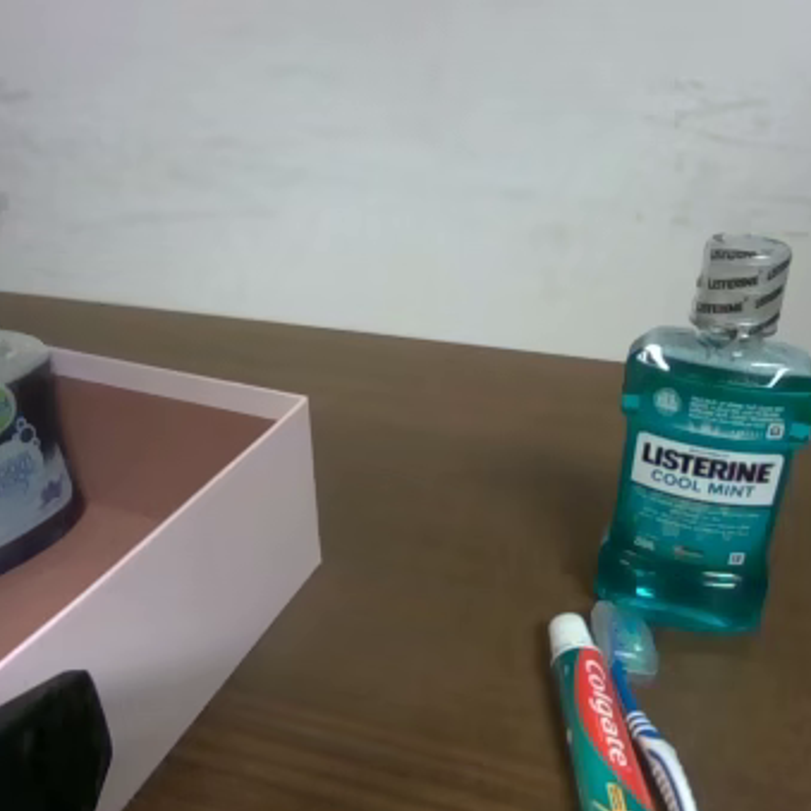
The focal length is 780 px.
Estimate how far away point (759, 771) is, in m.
0.293
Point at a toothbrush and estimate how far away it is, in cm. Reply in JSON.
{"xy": [656, 749], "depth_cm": 28.0}
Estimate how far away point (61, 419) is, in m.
0.387
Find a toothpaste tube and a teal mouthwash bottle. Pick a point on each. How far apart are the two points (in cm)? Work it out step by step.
Toothpaste tube: at (613, 788), depth ≈ 26.3 cm
Teal mouthwash bottle: at (726, 386), depth ≈ 29.7 cm
Offset across the image ≈ 14.7 cm
Depth offset = 29.7 - 26.3 = 3.4 cm
Distance = sqrt(offset across the image^2 + depth offset^2) = sqrt(14.7^2 + 3.4^2) = 15.1 cm
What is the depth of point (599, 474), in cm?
47.6
